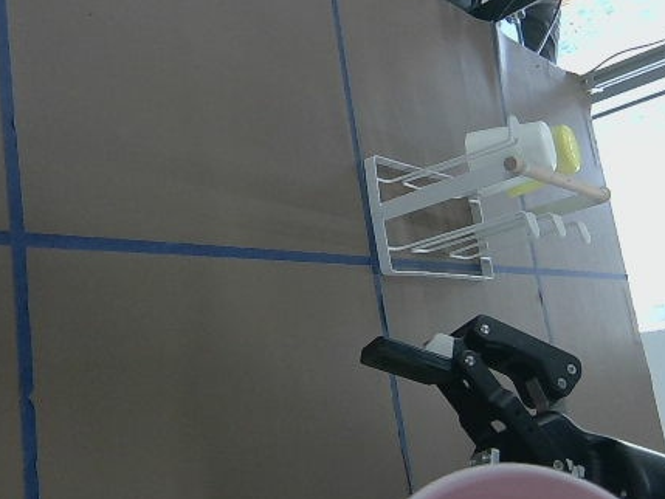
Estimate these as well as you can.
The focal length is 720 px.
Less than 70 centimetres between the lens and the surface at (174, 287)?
Yes
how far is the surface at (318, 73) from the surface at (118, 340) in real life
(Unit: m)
Roughly 0.39 metres
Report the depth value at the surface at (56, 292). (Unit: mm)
Roughly 480 millimetres
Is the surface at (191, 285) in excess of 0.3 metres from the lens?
Yes
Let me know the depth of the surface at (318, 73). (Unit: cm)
Roughly 77 centimetres
